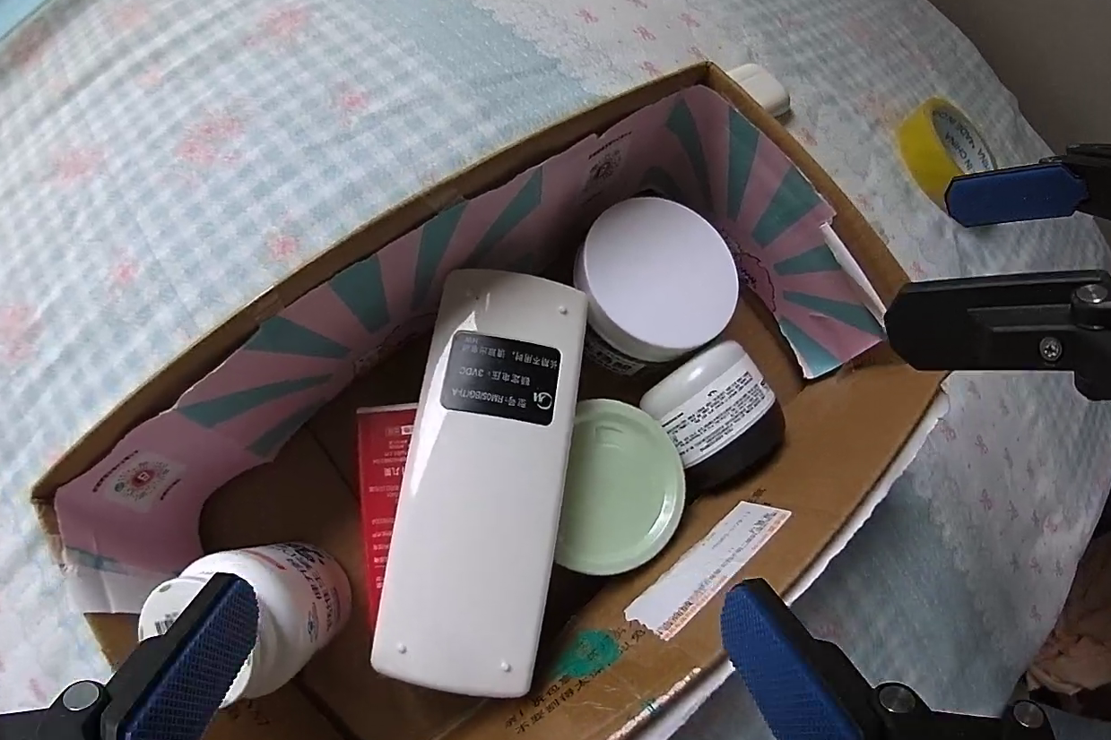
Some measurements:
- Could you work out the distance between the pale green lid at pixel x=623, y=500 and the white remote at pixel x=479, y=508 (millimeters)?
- 61 mm
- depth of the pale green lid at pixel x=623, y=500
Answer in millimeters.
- 210 mm
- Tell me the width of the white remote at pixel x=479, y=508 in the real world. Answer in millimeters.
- 55 mm
